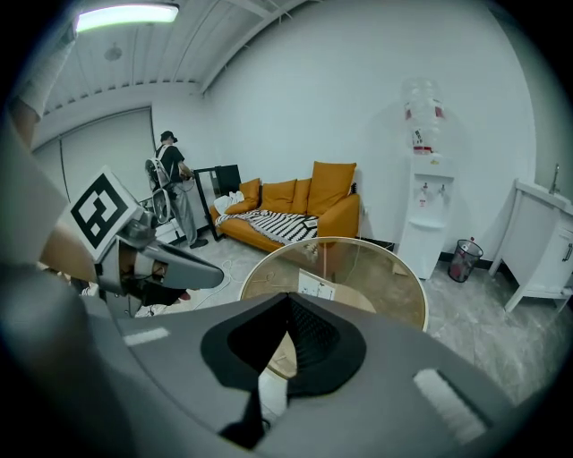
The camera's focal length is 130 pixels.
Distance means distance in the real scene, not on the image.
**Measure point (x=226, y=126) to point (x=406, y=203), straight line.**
approx. 8.1 feet

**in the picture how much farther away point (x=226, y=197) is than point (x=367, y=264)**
approx. 3.8 feet

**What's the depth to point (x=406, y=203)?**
approx. 2.7 feet

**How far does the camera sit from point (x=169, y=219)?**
approx. 6.1 feet

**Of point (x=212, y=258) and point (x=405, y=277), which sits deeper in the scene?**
point (x=212, y=258)

